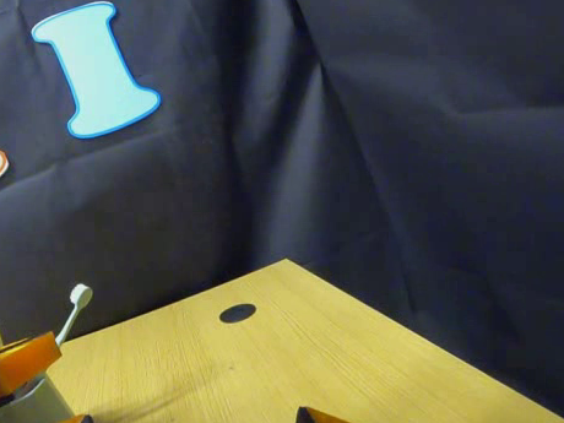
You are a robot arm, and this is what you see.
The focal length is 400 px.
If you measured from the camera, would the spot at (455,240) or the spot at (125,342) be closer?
the spot at (125,342)
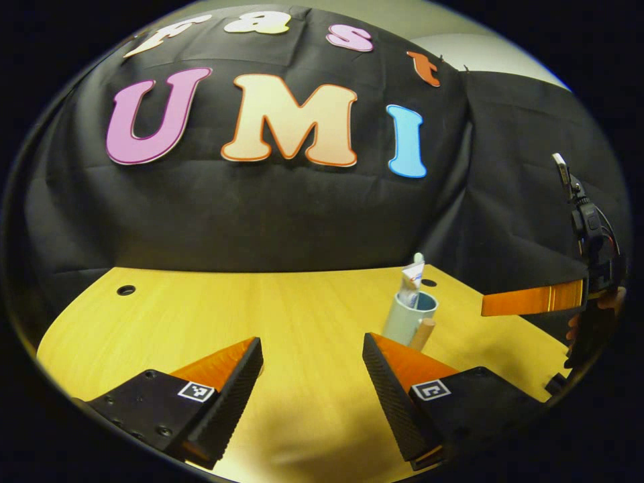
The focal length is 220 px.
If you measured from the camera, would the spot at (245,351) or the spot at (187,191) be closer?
the spot at (245,351)
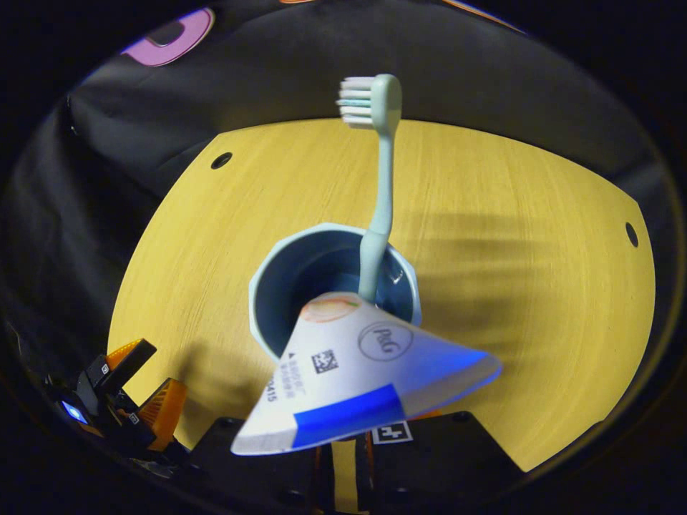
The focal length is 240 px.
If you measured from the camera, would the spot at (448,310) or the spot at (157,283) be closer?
the spot at (448,310)
